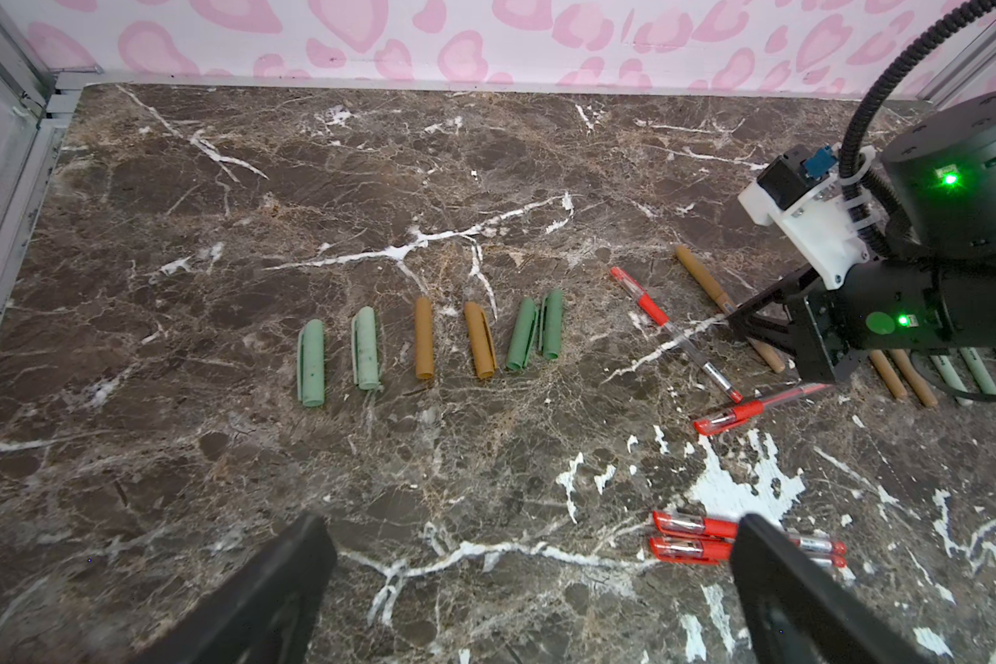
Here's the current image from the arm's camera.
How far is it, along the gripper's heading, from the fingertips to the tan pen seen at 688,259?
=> Roughly 31.7 centimetres ahead of the tips.
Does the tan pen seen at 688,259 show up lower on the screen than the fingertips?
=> No.
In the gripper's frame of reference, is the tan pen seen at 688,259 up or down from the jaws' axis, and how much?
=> Go 6.9 centimetres down.
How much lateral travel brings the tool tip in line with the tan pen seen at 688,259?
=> Looks like 15.3 centimetres to the right.
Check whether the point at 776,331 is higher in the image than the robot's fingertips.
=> Yes.
